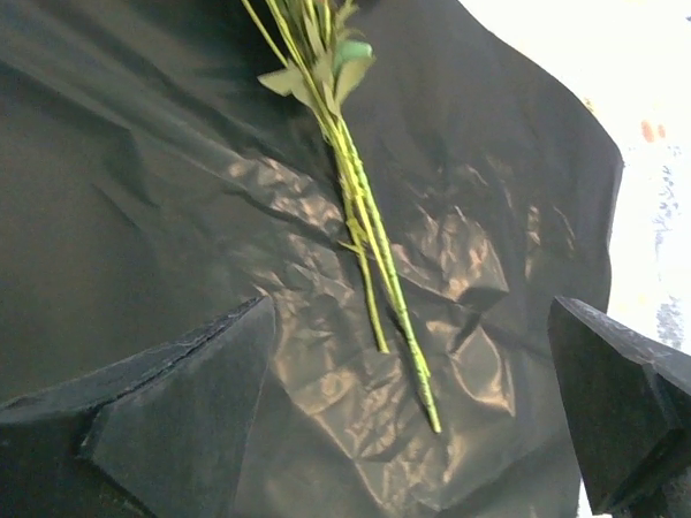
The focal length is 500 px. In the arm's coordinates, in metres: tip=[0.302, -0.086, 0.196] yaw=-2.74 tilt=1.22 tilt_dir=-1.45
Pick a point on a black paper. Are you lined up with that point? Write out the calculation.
Black paper: at (134, 198)
Going straight down, the gripper lands at: (227, 338)
Error right in the image: about -0.058 m
Error up in the image: about 0.073 m
Image right, in the arm's axes = (cos(yaw), sin(yaw)) = (cos(-2.74), sin(-2.74)) = (-0.920, -0.391)
Image up, in the arm's axes = (-sin(yaw), cos(yaw)) = (0.391, -0.920)
Move = error right * image right + error up * image up = -0.058 * (-0.920, -0.391) + 0.073 * (0.391, -0.920) = (0.082, -0.044) m
Goal = tip + move = (0.302, -0.086) + (0.082, -0.044) = (0.384, -0.130) m
Distance to move = sqrt(0.082^2 + (-0.044)^2) = 0.093 m
Lined up (within 0.02 m)? 0.093 >= 0.02, so no
